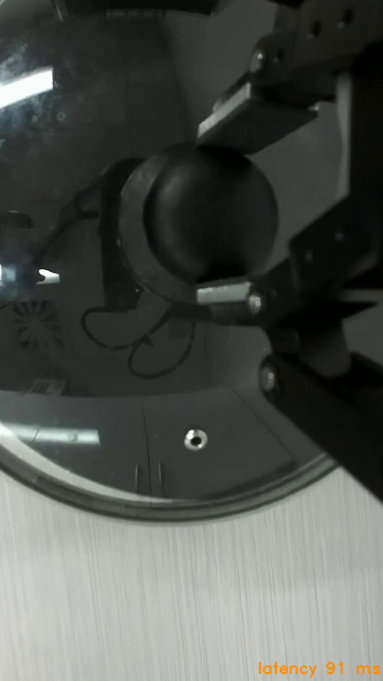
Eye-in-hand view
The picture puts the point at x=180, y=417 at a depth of 21.8 cm.
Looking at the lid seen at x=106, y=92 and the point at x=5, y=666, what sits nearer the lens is the lid seen at x=106, y=92.
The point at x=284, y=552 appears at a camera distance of 35.9 cm.
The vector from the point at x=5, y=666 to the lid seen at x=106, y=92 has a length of 36.2 cm.
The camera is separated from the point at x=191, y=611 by 35.5 cm.
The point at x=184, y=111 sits 20.2 cm from the camera.
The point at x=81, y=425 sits 20.9 cm from the camera.
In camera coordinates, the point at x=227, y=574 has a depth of 35.5 cm.
